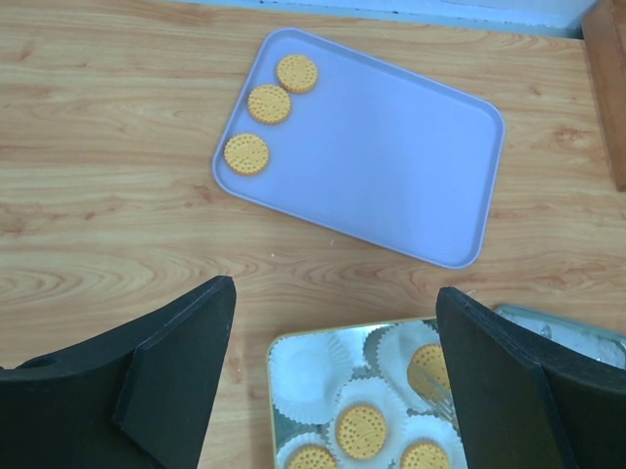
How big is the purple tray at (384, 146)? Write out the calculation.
Physical size ~ 31.3 cm
Edges: (237, 102), (491, 192)
Size in the image = sqrt((491 - 237)**2 + (192 - 102)**2) = 269 px
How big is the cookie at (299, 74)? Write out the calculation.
Physical size ~ 4.8 cm
Edges: (277, 74), (318, 74)
Size in the image = 318 - 277 = 41 px
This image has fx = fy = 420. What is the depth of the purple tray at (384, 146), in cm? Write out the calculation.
Depth = focal length * physical size / size in the image = 420 * 31.3 / 269 = 48.9 cm
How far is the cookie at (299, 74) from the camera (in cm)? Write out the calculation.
Depth = focal length * physical size / size in the image = 420 * 4.8 / 41 = 49.2 cm
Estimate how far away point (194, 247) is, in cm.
43.2
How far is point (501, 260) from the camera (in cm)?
48.6
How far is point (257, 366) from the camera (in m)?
0.41
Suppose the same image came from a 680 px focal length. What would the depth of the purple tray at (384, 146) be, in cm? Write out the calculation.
Depth = focal length * physical size / size in the image = 680 * 31.3 / 269 = 79.1 cm
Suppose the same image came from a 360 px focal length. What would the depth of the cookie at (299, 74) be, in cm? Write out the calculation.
Depth = focal length * physical size / size in the image = 360 * 4.8 / 41 = 42.1 cm
